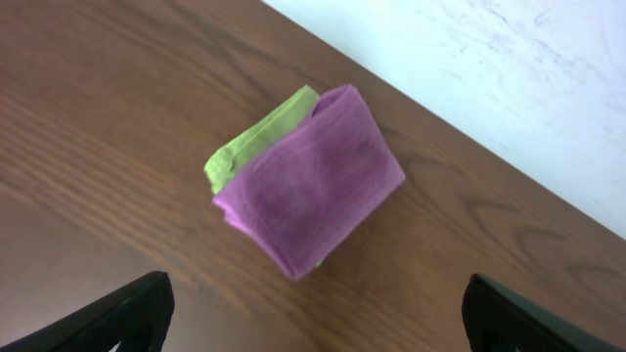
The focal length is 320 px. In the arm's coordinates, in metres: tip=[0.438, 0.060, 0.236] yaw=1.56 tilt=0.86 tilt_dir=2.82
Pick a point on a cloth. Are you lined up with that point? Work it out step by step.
Cloth: at (303, 194)
Where the gripper would land if it went straight down: (230, 290)
Error right in the picture: about 0.047 m
Error up in the picture: about 0.080 m
Picture right, in the arm's axes = (cos(yaw), sin(yaw)) = (cos(1.56), sin(1.56)) = (0.011, 1.000)
Picture up, in the arm's axes = (-sin(yaw), cos(yaw)) = (-1.000, 0.011)
Move = error right * picture right + error up * picture up = 0.047 * (0.011, 1.000) + 0.080 * (-1.000, 0.011) = (-0.079, 0.048) m
Goal = tip + move = (0.438, 0.060) + (-0.079, 0.048) = (0.359, 0.108) m
Distance to move = sqrt((-0.079)^2 + 0.048^2) = 0.092 m
Lined up (within 0.02 m)? 0.092 >= 0.02, so no
